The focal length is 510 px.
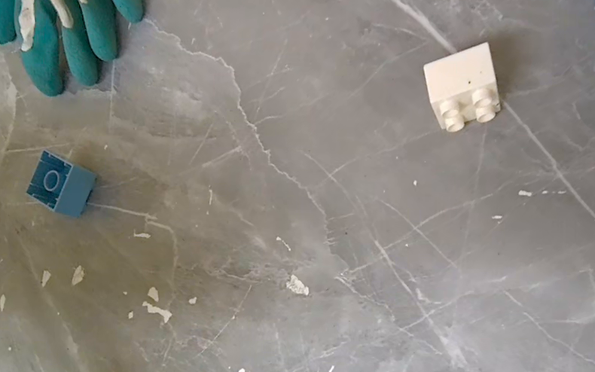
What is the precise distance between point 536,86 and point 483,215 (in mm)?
70

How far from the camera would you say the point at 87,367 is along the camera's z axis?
0.343m

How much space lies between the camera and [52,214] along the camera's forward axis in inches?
15.53

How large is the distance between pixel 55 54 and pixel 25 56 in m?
0.020

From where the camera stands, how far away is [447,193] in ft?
0.897

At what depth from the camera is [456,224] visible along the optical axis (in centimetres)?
26.6

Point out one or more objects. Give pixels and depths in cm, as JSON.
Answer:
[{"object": "loose blue brick", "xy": [59, 186], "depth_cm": 36.6}]

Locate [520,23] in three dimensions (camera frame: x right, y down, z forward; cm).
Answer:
(12.2, -8.0, 28.5)

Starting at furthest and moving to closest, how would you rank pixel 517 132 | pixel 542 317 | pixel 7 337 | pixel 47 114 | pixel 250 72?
pixel 47 114 > pixel 7 337 > pixel 250 72 > pixel 517 132 > pixel 542 317

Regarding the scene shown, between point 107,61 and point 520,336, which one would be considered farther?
point 107,61

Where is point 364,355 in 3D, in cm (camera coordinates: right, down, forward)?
(3.8, 8.7, 26.6)

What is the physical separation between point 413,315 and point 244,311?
0.104 meters

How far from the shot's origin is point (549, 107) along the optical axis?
265 mm

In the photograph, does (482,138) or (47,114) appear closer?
(482,138)

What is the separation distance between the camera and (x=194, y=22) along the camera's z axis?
38.3 cm

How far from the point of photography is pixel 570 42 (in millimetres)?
271

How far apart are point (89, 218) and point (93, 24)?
122 millimetres

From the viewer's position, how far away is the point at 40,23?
0.407 metres
